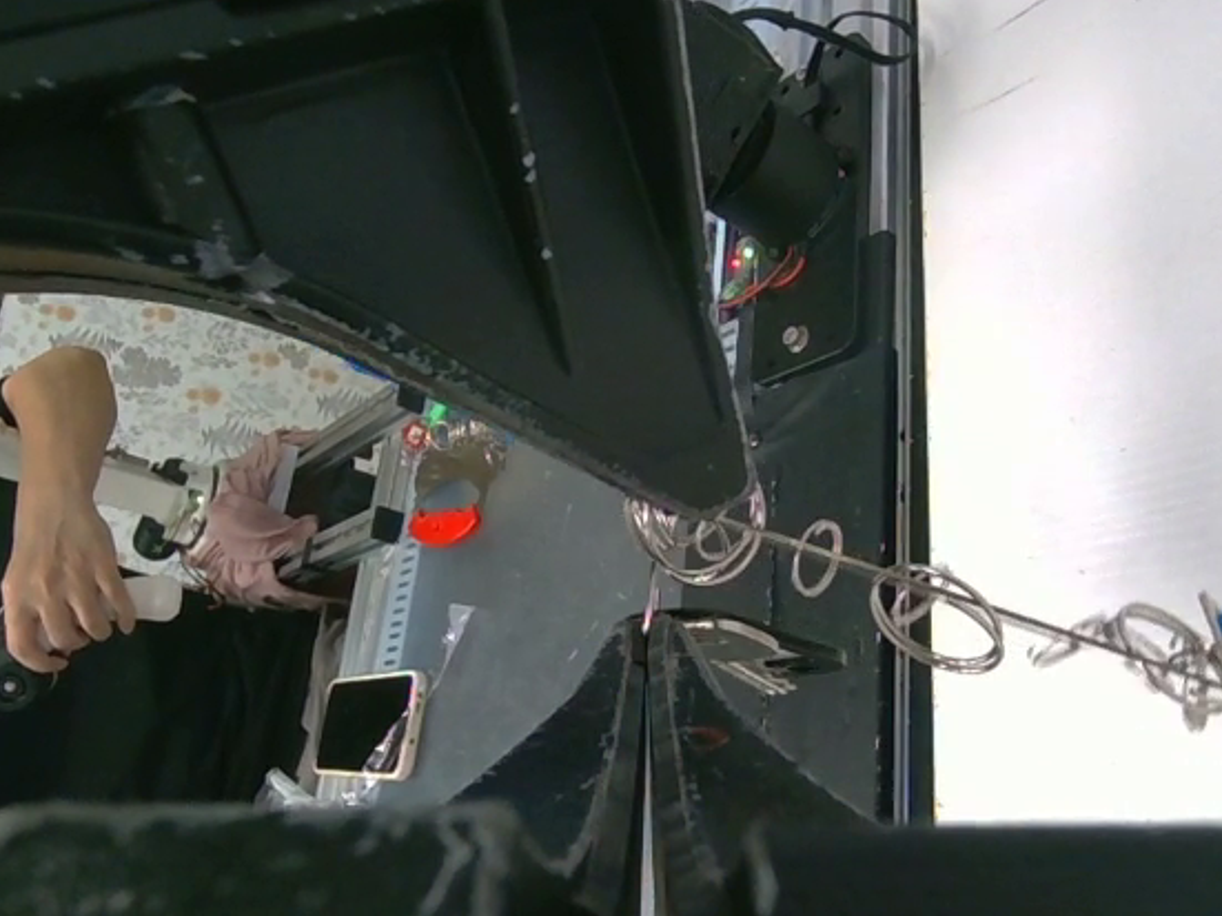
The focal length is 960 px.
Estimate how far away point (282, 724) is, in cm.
106.6
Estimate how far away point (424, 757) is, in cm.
68.9
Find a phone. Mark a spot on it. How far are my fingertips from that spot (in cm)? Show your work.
Where the fingertips would meet: pixel (649, 640), depth ~ 14.9 cm
Phone: pixel (371, 704), depth ~ 75.9 cm
Forward = object depth - fingertip depth = 75.9 - 14.9 = 61.0 cm
Right of the fingertips ~ -22.6 cm
Down from the fingertips ~ 12.4 cm
Total distance = sqrt(forward**2 + right**2 + down**2) = sqrt(61.0**2 + (-22.6)**2 + 12.4**2) = 66.2 cm
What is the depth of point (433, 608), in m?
0.75
